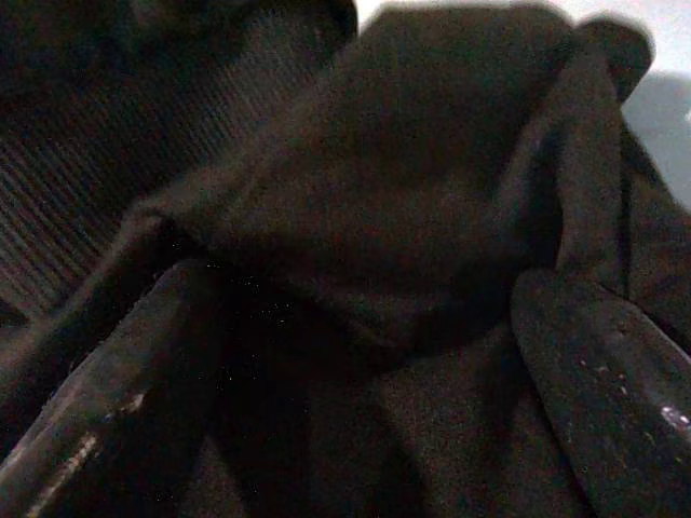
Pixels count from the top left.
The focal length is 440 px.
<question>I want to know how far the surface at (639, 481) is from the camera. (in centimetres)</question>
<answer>6.0 cm</answer>
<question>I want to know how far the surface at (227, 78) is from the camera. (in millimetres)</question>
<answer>95 mm</answer>
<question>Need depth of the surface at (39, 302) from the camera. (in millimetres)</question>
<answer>84 mm</answer>
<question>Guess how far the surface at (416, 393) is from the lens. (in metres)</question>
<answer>0.097 m</answer>
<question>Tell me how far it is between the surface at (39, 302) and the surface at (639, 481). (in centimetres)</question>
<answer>10.4 cm</answer>
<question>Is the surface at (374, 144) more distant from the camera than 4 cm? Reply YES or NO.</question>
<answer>YES</answer>
